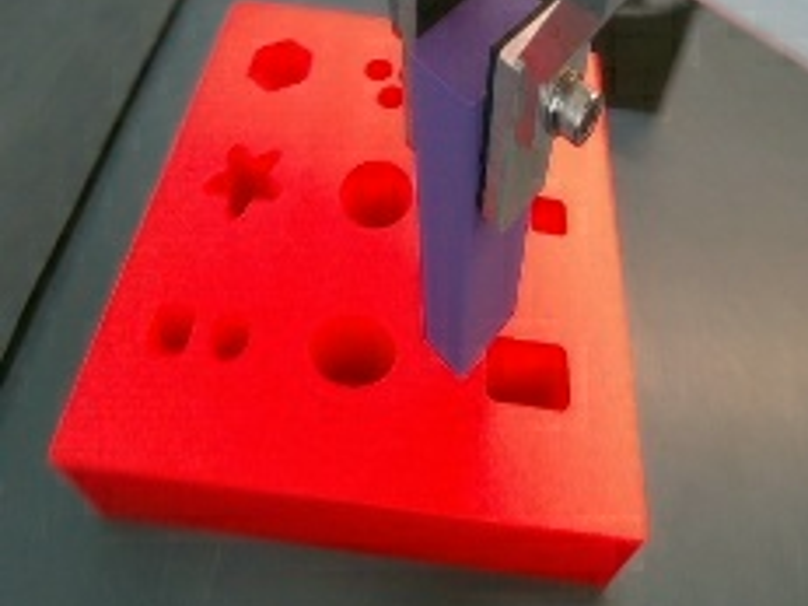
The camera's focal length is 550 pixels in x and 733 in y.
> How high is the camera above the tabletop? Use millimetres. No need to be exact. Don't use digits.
two hundred fifty-three millimetres
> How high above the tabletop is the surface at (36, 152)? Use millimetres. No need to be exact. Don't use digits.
twenty-six millimetres
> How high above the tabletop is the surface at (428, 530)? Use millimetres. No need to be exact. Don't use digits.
thirty-three millimetres
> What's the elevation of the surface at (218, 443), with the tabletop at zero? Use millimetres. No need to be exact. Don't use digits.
forty-nine millimetres
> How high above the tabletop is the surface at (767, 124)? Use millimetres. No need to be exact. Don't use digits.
zero millimetres
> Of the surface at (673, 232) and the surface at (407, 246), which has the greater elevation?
the surface at (407, 246)
